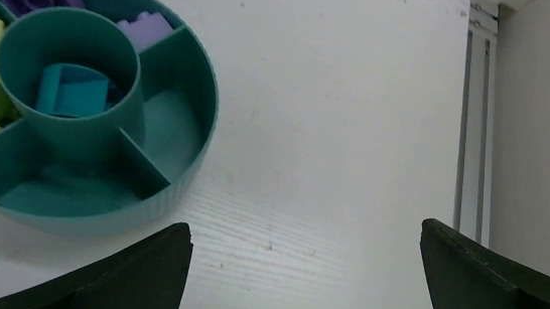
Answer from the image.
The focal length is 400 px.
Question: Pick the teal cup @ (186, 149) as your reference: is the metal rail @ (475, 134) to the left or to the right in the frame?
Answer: right

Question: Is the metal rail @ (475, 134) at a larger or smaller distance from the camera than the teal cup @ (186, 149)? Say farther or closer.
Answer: farther

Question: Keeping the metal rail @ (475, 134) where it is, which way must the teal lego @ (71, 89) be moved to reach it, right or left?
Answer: right

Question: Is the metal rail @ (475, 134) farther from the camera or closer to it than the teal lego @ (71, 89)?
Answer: farther

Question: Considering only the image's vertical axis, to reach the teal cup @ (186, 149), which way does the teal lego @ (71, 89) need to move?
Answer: down

